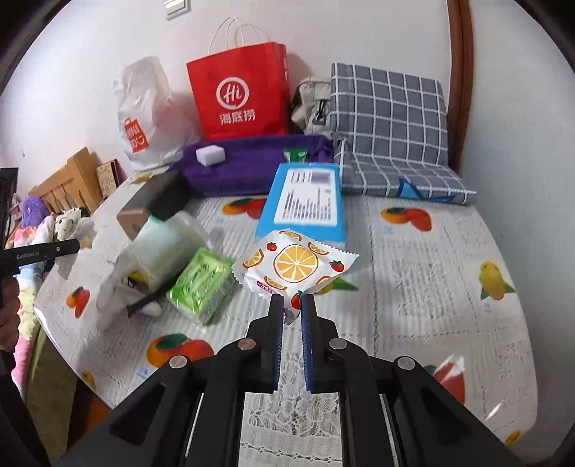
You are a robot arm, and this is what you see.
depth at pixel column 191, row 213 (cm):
35.1
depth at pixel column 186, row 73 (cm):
46.6
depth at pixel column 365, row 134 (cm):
39.1
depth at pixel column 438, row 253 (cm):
24.6
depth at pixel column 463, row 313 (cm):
18.3
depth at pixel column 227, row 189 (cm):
35.8
